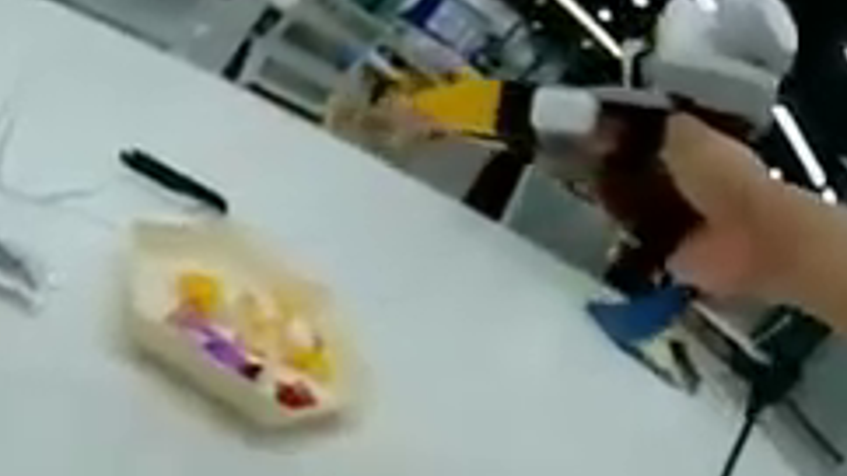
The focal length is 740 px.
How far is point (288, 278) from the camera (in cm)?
61.8
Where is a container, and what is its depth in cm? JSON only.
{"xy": [229, 327], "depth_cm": 51.8}
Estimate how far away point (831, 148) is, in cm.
503.5
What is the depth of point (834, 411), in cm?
524.3
